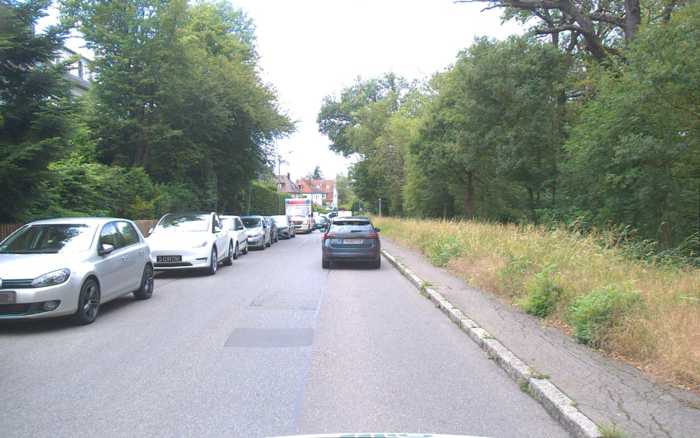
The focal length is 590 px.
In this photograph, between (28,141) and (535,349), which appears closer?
(535,349)

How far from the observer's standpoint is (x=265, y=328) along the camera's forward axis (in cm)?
807

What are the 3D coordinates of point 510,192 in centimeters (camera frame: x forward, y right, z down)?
(2909, 767, -109)

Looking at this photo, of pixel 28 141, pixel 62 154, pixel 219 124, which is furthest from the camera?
pixel 219 124

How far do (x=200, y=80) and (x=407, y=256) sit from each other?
11.3 metres

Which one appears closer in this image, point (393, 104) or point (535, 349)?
point (535, 349)

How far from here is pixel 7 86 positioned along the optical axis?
13.2 metres

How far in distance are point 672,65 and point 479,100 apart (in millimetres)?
9840

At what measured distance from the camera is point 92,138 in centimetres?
2283

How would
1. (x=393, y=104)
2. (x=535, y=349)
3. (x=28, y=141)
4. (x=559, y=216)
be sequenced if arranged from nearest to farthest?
(x=535, y=349) < (x=28, y=141) < (x=559, y=216) < (x=393, y=104)

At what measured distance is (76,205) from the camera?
1900 cm

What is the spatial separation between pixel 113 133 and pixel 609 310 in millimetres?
21467

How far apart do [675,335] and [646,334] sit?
1.51 feet

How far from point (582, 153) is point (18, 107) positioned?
14.8 m

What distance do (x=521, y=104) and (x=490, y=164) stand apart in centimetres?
302

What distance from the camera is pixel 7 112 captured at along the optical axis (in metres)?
12.0

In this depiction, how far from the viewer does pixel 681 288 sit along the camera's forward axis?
7450 millimetres

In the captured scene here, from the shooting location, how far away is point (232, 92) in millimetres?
26762

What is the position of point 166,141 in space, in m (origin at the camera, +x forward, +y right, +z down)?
(24.52, -7.90, -2.92)

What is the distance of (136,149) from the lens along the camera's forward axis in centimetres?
2489

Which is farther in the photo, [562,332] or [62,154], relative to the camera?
[62,154]

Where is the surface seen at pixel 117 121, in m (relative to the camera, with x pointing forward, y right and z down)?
(22.59, -9.13, -3.44)

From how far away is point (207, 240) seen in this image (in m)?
15.0
